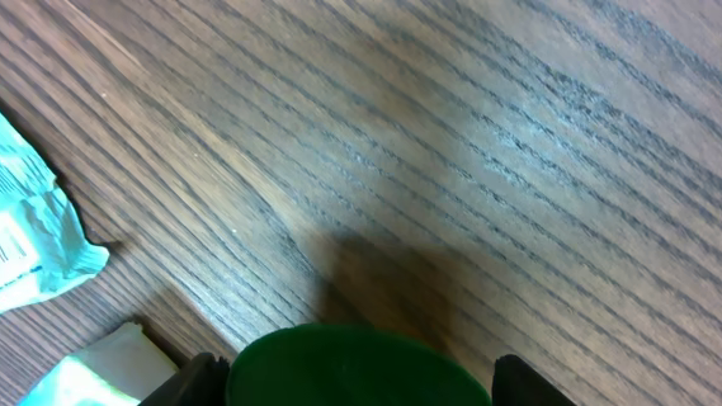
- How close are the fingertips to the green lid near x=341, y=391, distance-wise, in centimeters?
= 0.9
